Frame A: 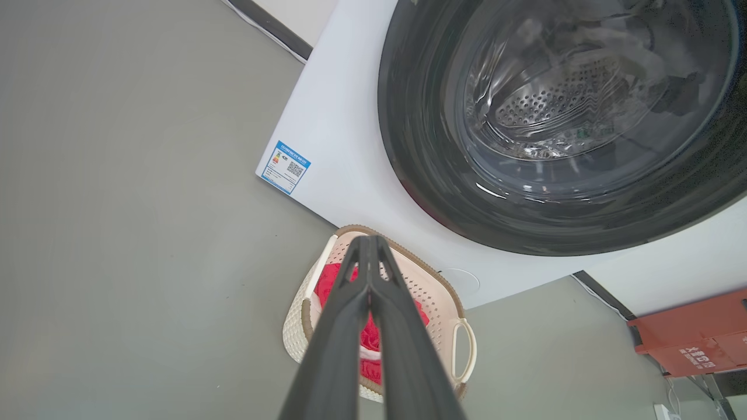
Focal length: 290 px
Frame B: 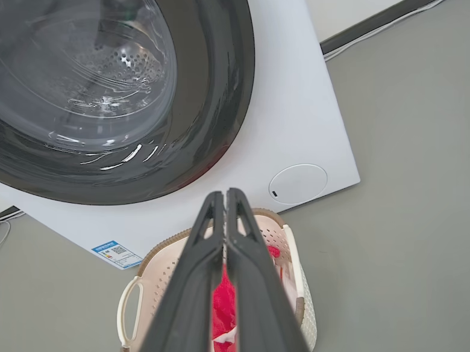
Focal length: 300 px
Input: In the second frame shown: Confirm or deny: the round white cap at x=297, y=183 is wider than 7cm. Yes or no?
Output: Yes.
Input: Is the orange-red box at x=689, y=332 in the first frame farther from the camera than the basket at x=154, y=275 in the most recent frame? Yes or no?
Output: Yes.
